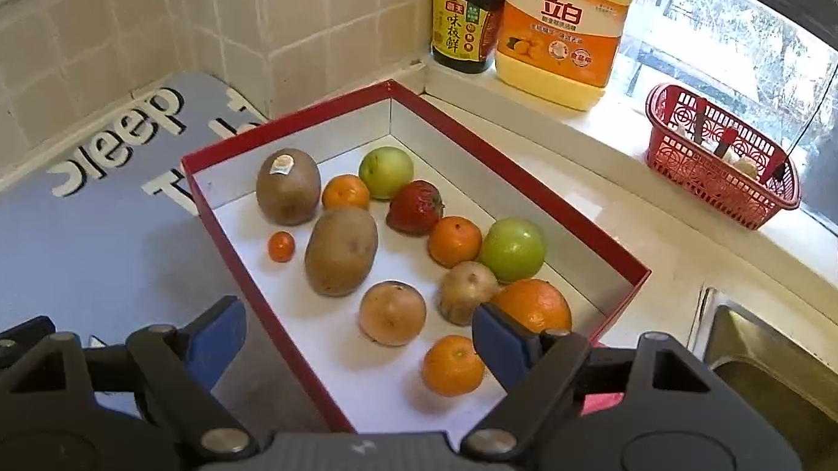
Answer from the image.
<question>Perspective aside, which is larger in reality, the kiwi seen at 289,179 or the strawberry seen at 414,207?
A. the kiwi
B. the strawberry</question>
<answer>A.</answer>
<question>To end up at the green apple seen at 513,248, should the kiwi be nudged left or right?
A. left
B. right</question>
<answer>B.</answer>
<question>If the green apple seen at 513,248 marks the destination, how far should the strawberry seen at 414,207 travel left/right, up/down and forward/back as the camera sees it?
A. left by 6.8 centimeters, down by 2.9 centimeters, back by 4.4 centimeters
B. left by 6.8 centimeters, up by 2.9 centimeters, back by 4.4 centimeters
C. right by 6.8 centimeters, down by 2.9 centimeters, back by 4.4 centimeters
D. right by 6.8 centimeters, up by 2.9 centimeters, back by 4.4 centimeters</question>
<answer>C.</answer>
